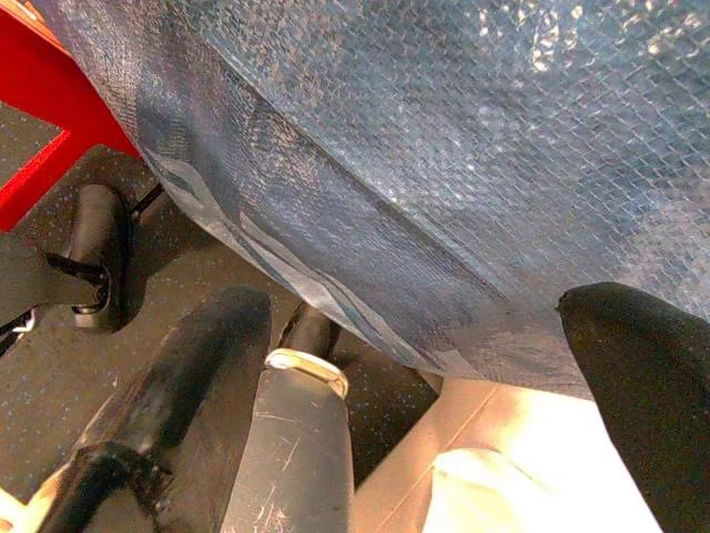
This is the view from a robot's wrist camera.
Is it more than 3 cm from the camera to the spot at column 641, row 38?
yes

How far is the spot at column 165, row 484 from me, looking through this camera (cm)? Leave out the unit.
5.6

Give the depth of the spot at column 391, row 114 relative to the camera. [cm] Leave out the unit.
10.3

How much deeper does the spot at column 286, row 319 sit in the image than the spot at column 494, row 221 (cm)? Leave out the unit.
49.2

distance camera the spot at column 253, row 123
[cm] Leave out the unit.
14.5

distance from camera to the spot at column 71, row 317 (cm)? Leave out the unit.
59.6

